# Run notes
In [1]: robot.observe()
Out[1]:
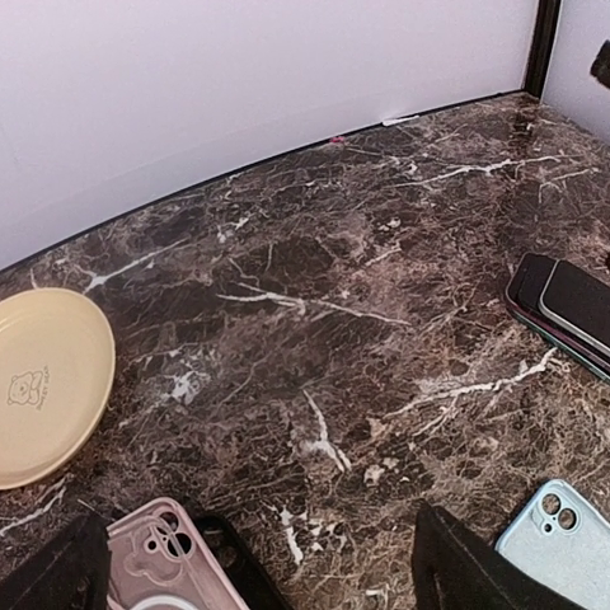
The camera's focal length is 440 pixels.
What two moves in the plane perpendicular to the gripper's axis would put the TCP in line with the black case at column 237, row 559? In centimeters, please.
left by 1.3, down by 16.6

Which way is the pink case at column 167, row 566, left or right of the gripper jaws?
left

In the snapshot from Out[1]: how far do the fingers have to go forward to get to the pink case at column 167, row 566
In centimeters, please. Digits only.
8.8

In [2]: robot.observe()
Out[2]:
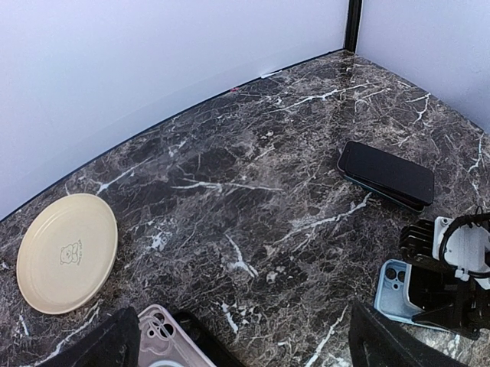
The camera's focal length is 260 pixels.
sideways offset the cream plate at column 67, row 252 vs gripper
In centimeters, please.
left by 26.6

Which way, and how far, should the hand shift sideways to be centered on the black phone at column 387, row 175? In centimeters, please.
right by 21.4

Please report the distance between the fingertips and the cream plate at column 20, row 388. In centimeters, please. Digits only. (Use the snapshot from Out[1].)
33.6

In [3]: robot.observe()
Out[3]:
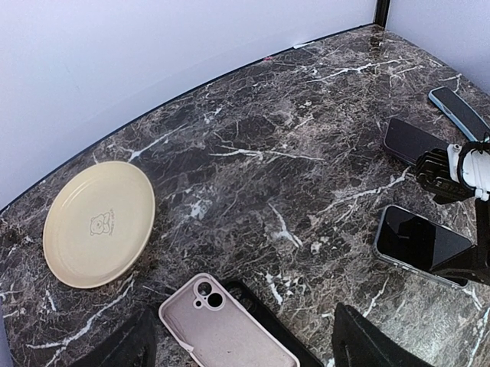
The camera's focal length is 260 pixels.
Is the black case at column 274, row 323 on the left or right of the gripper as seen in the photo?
right

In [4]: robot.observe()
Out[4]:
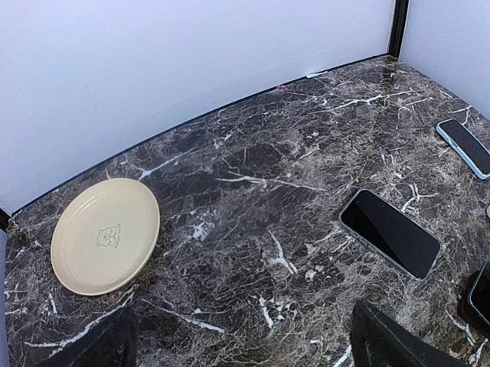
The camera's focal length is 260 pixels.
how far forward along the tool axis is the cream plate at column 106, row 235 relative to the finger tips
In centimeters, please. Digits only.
24.0

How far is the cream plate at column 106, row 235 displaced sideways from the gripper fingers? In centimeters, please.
left by 21.0

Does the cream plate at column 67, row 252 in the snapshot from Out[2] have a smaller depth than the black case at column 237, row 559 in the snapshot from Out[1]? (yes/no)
No

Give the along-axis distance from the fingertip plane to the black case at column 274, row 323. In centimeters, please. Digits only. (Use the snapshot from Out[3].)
10.7

